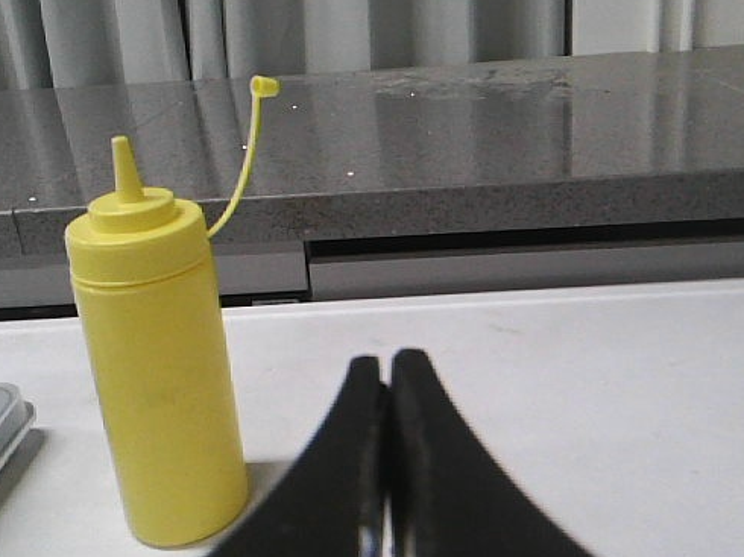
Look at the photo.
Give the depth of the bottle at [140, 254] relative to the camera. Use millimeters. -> Roughly 327 millimeters.
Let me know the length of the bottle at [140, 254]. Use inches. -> Somewhere around 8.0 inches.
